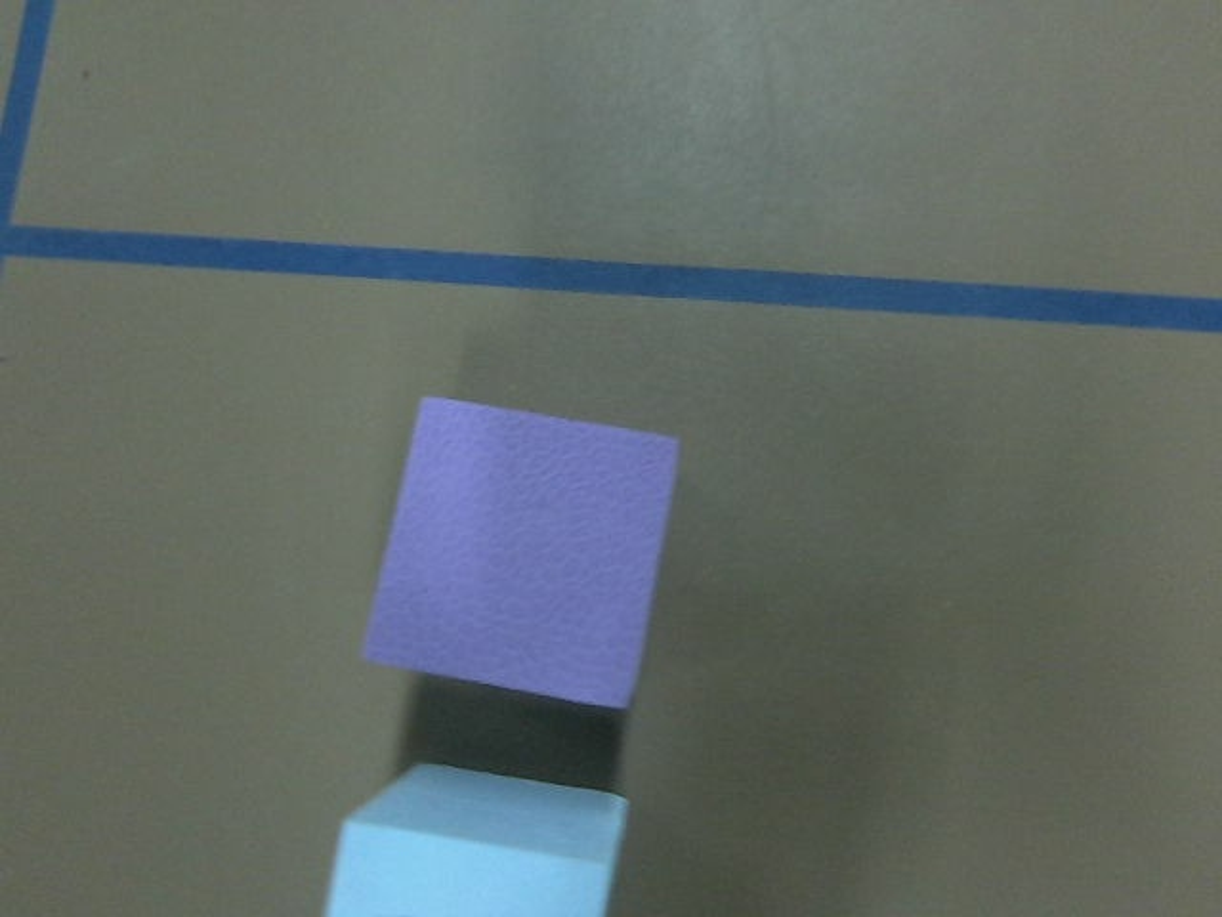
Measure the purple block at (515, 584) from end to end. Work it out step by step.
Physical span ≈ 6.0 cm
Edges: (496, 684), (548, 417)
Span in pixels = √((548 − 496)² + (684 − 417)²) = 272 px
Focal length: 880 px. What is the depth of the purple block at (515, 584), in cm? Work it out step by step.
Depth = focal length × physical span ÷ span in pixels = 880 × 6.0 ÷ 272 = 19.4 cm
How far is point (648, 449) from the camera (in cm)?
19.7
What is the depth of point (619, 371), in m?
0.262
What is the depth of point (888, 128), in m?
0.268
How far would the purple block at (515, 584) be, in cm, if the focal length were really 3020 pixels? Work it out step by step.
Depth = focal length × physical span ÷ span in pixels = 3020 × 6.0 ÷ 272 = 66.6 cm
